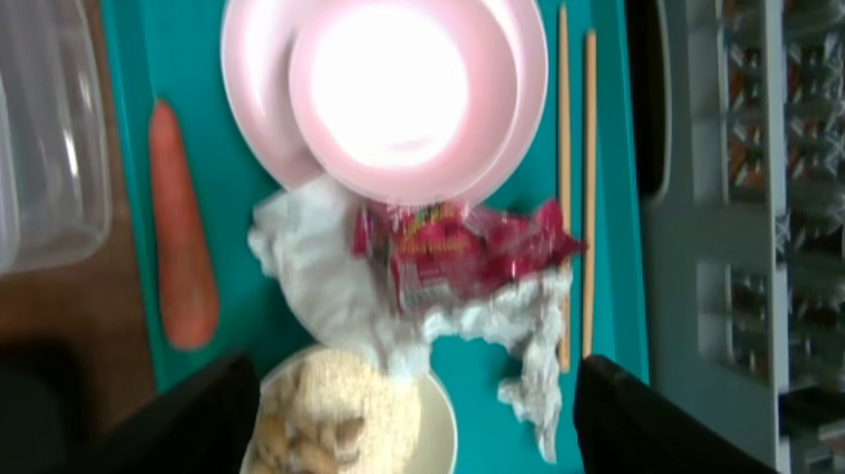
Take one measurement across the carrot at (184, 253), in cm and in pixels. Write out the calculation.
Physical size ≈ 12.2 cm
Edge pixels: (173, 113), (193, 347)
Size in the image = sqrt((193 - 173)^2 + (347 - 113)^2) = 235 px
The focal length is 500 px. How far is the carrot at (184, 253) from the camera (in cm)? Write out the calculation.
Depth = focal length * physical size / size in the image = 500 * 12.2 / 235 = 26.0 cm
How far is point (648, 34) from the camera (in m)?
0.32
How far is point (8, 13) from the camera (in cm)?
24.8
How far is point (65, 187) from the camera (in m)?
0.26
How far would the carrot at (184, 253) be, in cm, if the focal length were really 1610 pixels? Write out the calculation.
Depth = focal length * physical size / size in the image = 1610 * 12.2 / 235 = 83.6 cm
